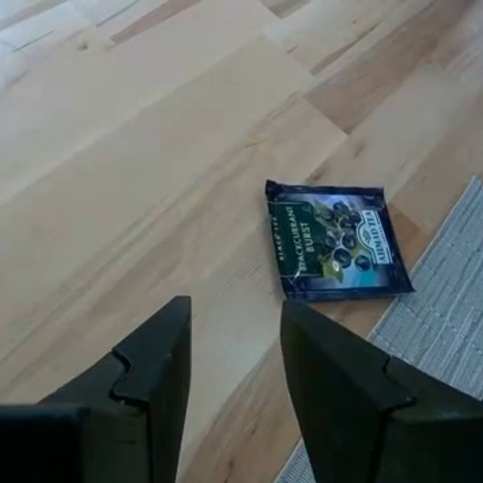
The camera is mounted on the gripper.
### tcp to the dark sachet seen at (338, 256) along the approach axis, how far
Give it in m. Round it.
0.11

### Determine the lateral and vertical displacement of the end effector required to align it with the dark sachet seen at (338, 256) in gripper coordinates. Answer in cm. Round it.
6 right; 3 down

